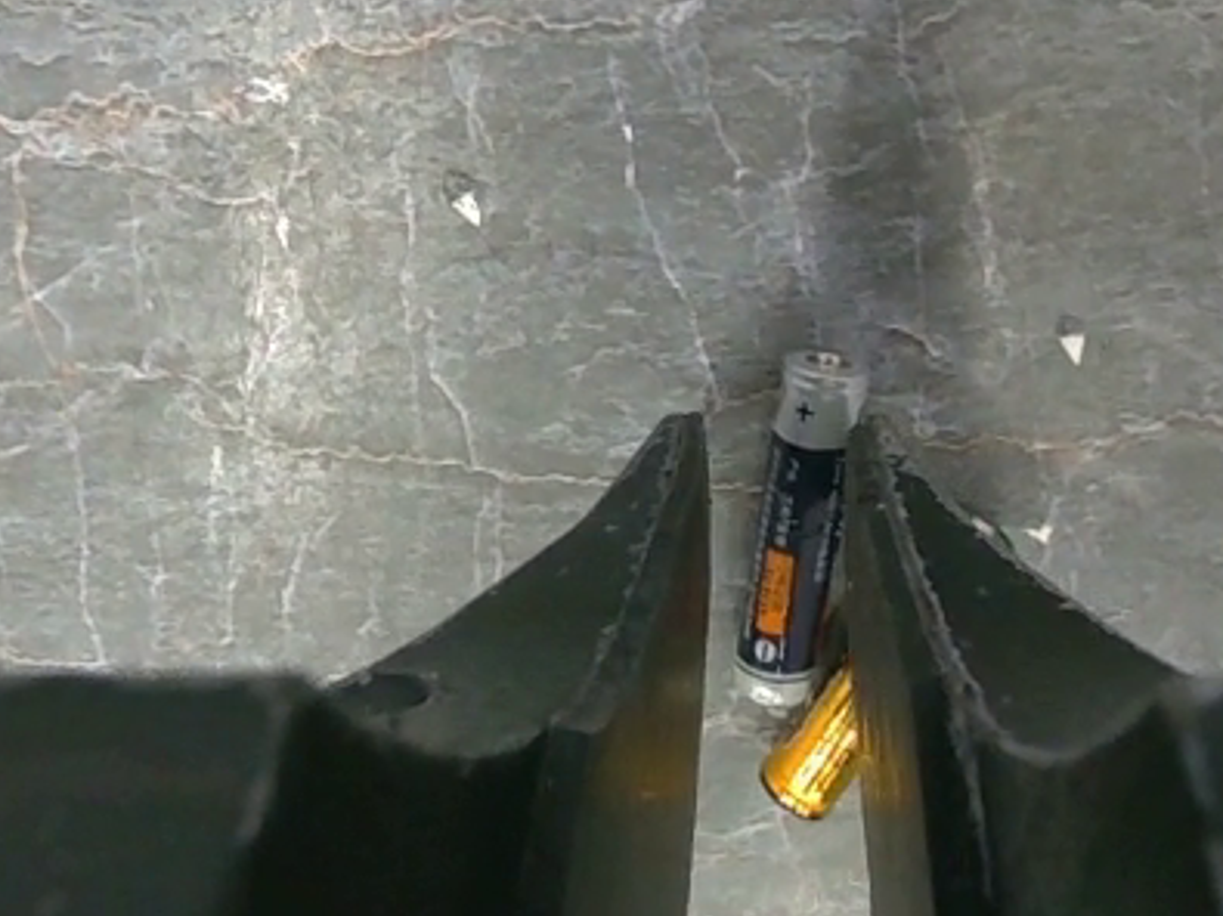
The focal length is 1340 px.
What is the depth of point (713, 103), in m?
0.151
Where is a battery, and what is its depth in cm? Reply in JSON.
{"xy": [822, 379], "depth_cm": 15.8}
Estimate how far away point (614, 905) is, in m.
0.067
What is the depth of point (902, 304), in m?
0.157
